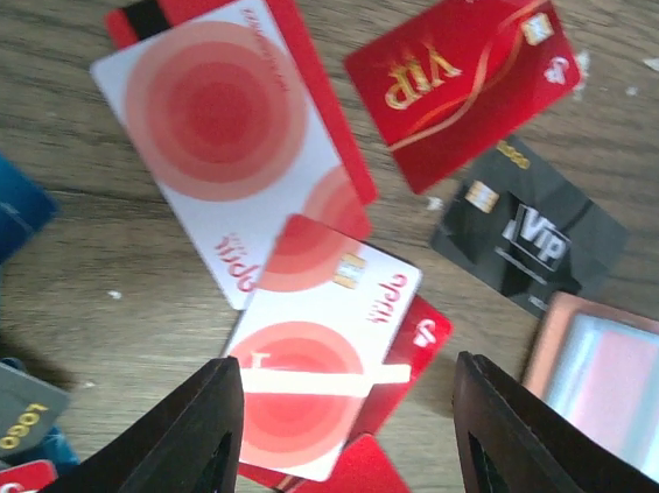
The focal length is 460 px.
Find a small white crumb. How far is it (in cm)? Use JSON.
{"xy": [657, 64], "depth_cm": 19.2}
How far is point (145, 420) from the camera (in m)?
0.066
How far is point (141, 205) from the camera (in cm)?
13.8
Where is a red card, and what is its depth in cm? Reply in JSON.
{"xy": [447, 84], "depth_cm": 16.3}
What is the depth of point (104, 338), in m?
0.140
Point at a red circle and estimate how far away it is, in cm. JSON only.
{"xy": [216, 107], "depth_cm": 14.0}
